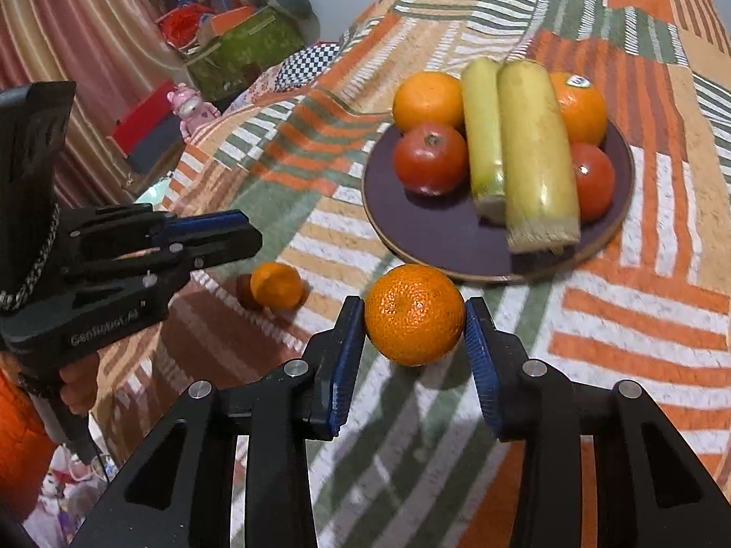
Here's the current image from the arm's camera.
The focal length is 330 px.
Along the image's horizontal, which way should someone push the pink toy at pixel (194,111) to move it toward the red tomato at pixel (431,156), left or right? Answer in JSON.
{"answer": "right"}
If the gripper traveled in a straight line from the camera to each object, which trip would be longer, the pink toy at pixel (194,111) or the red tomato at pixel (431,156)? Answer in JSON.
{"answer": "the pink toy"}
In normalised coordinates running from -1 at the right edge to +1 at the left edge, is the pink toy at pixel (194,111)'s horizontal coordinate positive or negative? Answer in JSON.
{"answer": "positive"}
